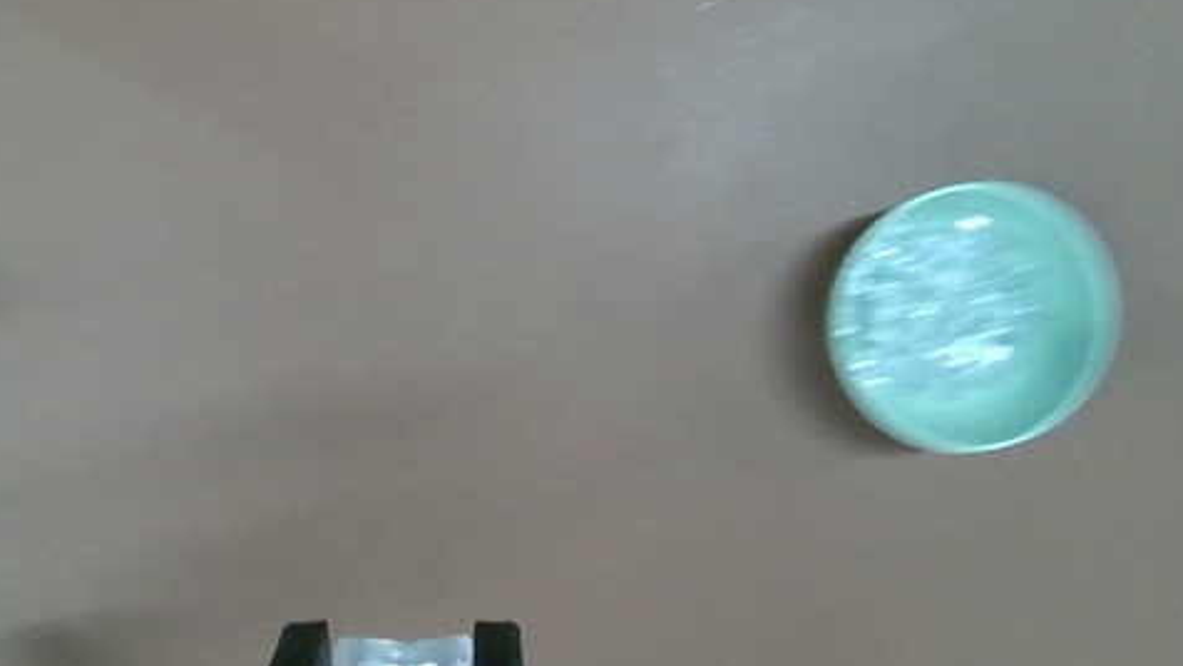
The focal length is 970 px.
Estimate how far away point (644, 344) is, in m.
0.54
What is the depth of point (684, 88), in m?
0.53
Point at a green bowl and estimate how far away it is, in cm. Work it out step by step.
Position in the image: (972, 306)
Edges: (974, 185), (974, 451)
Apparent size = 451 − 185 = 266 px
Actual size ≈ 13.5 cm
Distance from the camera = focal length × actual size / apparent size = 970 × 13.5 / 266 = 49.2 cm
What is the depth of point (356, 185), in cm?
54.0
